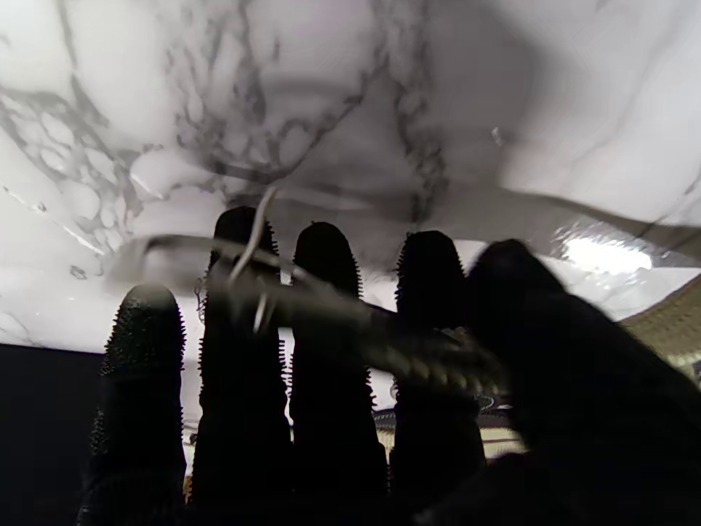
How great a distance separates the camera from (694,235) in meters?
0.16

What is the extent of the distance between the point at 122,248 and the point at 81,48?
0.207 feet

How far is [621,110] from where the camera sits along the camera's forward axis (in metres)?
0.11

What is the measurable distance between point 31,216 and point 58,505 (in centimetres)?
11.2

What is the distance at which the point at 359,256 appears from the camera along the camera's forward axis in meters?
0.14

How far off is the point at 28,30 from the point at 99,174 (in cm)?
3.5

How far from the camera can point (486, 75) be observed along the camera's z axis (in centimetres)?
9.3

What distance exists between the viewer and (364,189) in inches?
4.59

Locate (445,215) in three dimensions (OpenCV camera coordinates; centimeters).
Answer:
(3.1, -1.5, 13.1)

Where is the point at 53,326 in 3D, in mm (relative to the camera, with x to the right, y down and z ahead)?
(-118, 25, 151)

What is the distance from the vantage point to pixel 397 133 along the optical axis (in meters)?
0.10

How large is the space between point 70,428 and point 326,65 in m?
0.17

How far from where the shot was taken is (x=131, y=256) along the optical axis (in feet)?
0.41

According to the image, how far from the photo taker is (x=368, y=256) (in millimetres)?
144

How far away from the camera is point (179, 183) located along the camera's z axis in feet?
0.34

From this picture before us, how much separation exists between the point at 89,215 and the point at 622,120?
0.484 feet

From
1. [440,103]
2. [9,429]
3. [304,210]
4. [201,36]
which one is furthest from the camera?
[9,429]

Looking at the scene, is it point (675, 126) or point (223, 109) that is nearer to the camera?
point (223, 109)

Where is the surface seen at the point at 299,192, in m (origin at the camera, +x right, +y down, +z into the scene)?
(-0.015, -0.020, 0.113)

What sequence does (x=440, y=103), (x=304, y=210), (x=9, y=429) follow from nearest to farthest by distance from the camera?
1. (x=440, y=103)
2. (x=304, y=210)
3. (x=9, y=429)

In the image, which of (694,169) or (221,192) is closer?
(221,192)

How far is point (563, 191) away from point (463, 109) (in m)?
0.05
